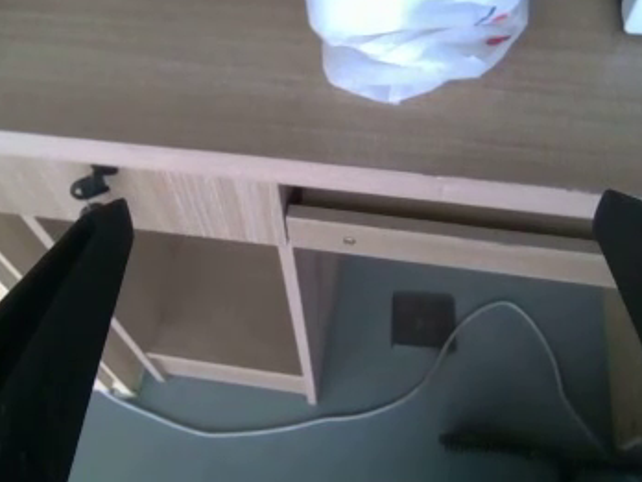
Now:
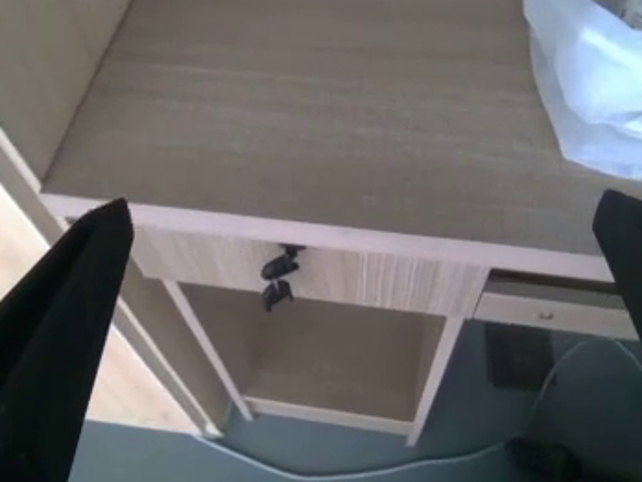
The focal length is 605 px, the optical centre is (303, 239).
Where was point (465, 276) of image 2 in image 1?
[260, 195]
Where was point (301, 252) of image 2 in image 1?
[115, 174]
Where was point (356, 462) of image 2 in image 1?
[260, 419]
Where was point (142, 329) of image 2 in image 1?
[14, 269]
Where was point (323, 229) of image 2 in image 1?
[115, 147]
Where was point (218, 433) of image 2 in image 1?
[129, 392]
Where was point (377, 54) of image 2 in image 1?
[191, 1]
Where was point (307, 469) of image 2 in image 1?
[212, 426]
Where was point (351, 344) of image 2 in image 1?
[252, 305]
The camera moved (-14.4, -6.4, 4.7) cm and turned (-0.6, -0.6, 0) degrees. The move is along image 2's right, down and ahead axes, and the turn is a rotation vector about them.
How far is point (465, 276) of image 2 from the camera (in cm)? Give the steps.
Match in image 1: (260, 195)
Lens distortion: small
With the camera's turn undone = (260, 195) rotated by (0.6, 0.6, 0) degrees = (266, 189)
Disparity in x = 266 − 465 = -199 px
Pixels from centre = 266 − 303 = -37 px
Depth = (focal length × move right − pixels from centre × move ahead) / disparity = (605 × (-14.4) − (-37) × 4.7) / (-199) = (-8712 − (-173.9)) / (-199) = -8538.1 / (-199) = 42.9 cm
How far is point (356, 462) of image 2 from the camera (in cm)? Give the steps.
Match in image 1: (260, 419)
Lens distortion: small
With the camera's turn undone = (260, 419) rotated by (0.6, 0.6, 0) degrees = (266, 412)
Disparity in x = 266 − 356 = -90 px
Pixels from centre = 266 − 303 = -37 px
Depth = (focal length × move right − pixels from centre × move ahead) / disparity = (605 × (-14.4) − (-37) × 4.7) / (-90) = (-8712 − (-173.9)) / (-90) = -8538.1 / (-90) = 94.9 cm
